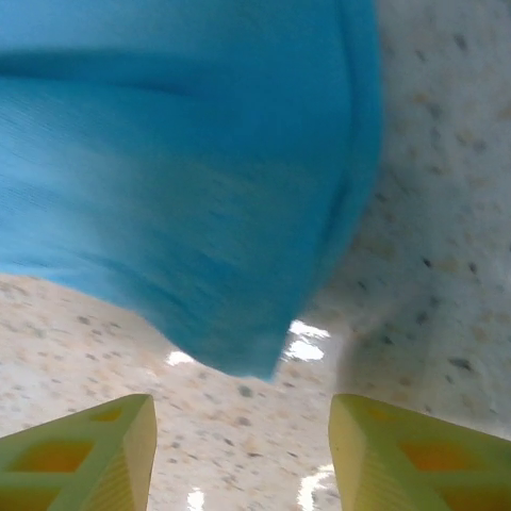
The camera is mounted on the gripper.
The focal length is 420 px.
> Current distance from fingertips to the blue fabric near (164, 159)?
about 5.8 cm
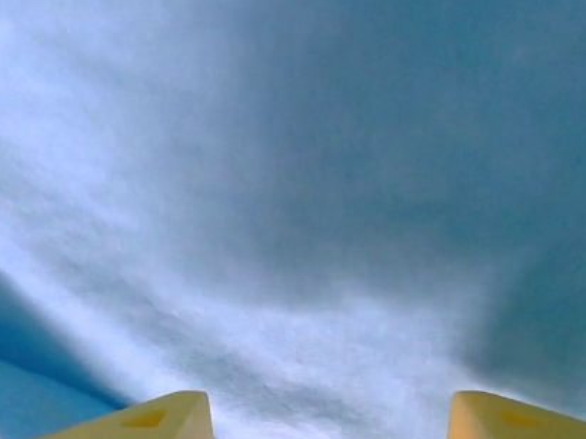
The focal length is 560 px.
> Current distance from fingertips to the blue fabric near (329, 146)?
about 4.6 cm
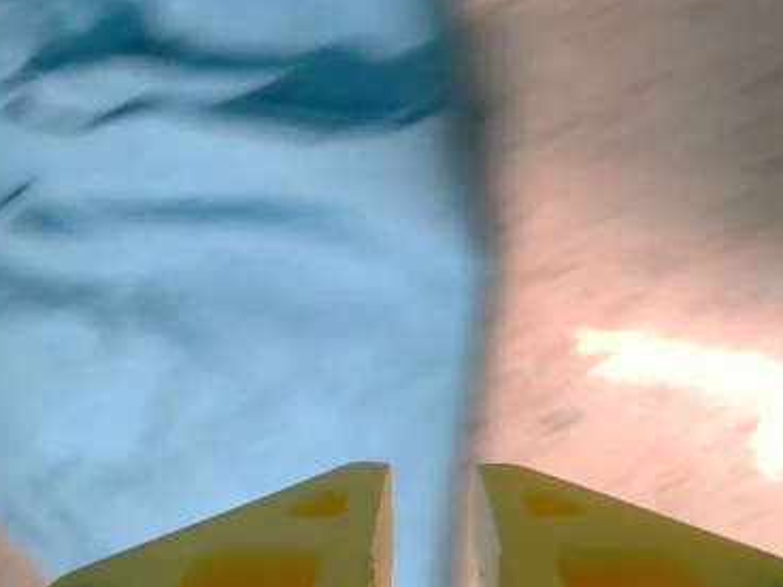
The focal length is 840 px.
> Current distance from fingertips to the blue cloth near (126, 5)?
about 11.7 cm
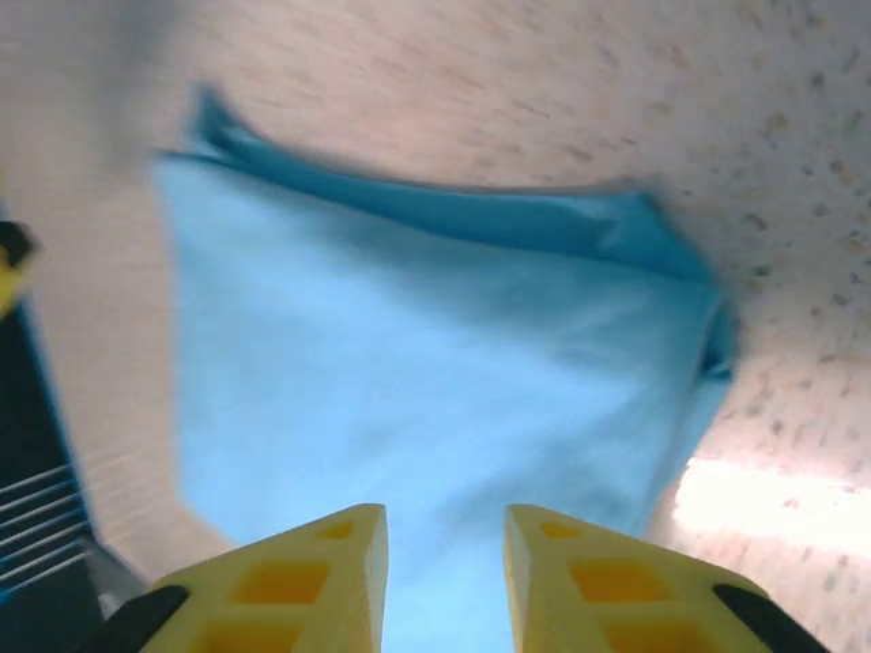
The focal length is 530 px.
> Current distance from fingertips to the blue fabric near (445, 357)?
about 6.8 cm
